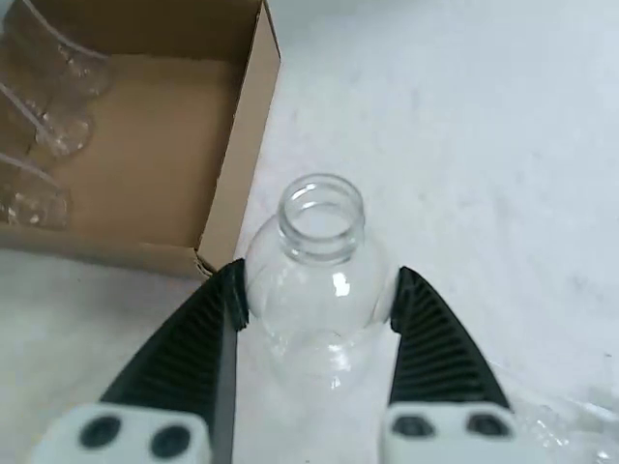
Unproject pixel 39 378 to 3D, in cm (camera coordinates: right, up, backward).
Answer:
(-14.7, -7.7, -23.0)

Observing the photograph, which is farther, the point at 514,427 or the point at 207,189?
the point at 207,189

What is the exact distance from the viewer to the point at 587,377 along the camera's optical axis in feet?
0.701

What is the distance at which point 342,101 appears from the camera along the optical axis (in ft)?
0.941

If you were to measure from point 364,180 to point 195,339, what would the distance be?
180 millimetres

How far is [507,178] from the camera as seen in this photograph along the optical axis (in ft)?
0.843

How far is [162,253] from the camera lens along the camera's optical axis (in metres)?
0.199

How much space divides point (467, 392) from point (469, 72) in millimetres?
255

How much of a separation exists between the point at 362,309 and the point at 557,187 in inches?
7.21

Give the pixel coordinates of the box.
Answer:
(243, 145)

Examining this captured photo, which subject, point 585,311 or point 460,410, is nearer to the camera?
point 460,410

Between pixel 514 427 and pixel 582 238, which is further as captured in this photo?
pixel 582 238

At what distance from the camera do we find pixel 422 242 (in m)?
0.246

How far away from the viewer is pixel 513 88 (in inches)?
11.05

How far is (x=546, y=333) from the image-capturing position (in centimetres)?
22.3

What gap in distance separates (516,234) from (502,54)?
13.0 cm

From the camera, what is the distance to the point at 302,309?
0.419ft

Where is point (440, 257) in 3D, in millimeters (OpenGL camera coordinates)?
(68, -14, -241)
